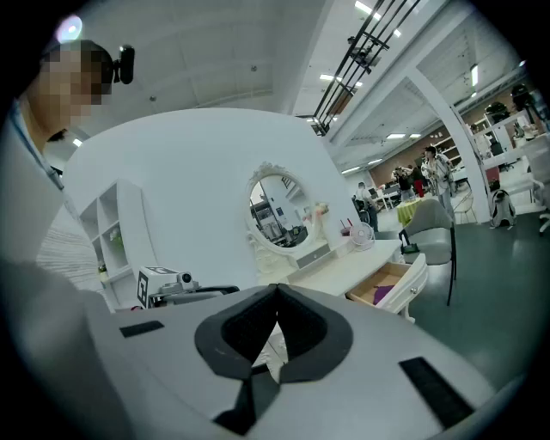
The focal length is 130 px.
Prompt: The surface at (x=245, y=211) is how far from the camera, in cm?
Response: 87.9 cm

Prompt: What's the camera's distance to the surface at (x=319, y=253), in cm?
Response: 76.8 cm

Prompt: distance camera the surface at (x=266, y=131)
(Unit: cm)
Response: 103.9 cm

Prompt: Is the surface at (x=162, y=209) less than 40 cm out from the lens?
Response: nope

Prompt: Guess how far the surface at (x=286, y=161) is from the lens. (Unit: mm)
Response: 1013 mm

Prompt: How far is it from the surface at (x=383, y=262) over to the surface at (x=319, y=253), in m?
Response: 0.367 m

